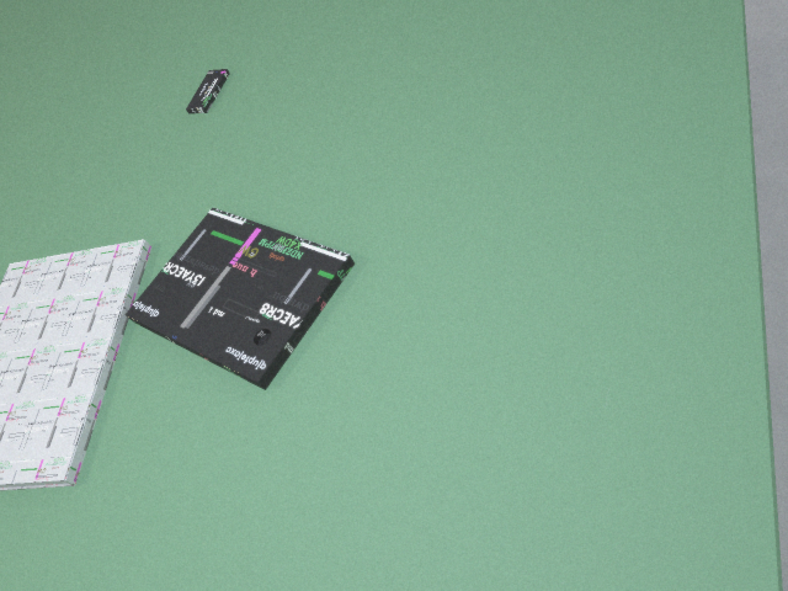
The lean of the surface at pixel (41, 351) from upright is 90 degrees.
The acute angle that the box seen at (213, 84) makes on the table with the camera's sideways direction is 72 degrees.
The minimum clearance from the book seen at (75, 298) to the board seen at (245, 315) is 0.006 m.
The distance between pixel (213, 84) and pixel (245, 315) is 0.320 m.
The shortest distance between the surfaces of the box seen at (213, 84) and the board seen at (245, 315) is 0.154 m.
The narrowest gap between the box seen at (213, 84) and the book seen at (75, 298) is 0.170 m.
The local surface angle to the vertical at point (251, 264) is 90 degrees.
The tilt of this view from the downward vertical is 40 degrees.
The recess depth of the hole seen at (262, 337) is 0.007 m.
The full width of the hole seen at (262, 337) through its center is 0.014 m.
